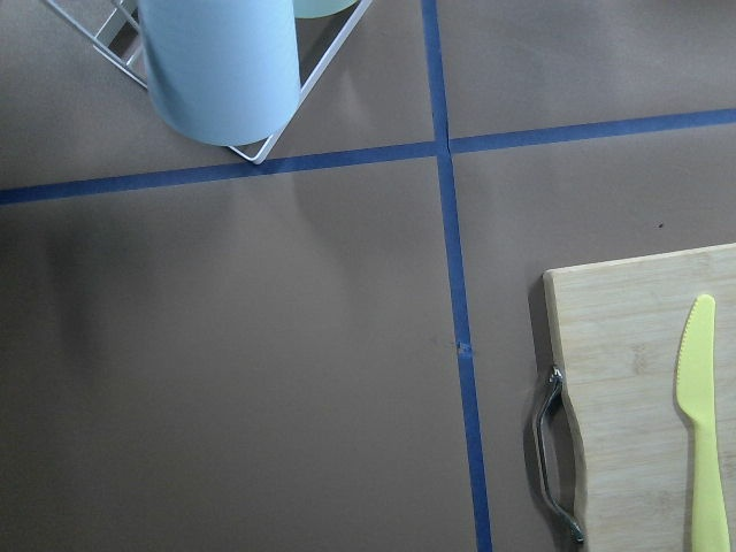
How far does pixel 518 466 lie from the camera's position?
346 mm

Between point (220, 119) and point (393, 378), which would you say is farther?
point (393, 378)

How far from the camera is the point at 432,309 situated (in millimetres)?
348

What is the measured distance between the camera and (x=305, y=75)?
345mm

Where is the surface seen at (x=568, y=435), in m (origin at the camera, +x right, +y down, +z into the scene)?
(0.129, 0.101, 0.345)

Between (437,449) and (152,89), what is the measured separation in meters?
0.26

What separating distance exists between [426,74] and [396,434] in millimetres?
235

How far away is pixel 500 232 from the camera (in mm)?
347

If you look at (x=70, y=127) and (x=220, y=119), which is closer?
(x=220, y=119)

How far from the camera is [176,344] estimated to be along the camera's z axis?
0.35 metres

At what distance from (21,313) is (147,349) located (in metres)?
0.09

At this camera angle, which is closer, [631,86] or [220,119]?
[220,119]

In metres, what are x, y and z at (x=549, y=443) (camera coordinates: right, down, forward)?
(0.117, 0.106, 0.345)

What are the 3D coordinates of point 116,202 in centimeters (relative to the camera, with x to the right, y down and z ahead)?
(-16.4, -5.0, 34.9)

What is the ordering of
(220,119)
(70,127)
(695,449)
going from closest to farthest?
(220,119) → (695,449) → (70,127)

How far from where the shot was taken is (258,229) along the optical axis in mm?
349

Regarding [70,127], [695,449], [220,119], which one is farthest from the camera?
[70,127]

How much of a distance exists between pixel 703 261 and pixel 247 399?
0.30 meters

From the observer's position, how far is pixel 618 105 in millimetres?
347

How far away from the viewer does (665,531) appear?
330 millimetres

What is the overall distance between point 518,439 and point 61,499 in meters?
0.30

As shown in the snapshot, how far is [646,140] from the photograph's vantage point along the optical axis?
1.136ft

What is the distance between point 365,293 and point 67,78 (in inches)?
9.52
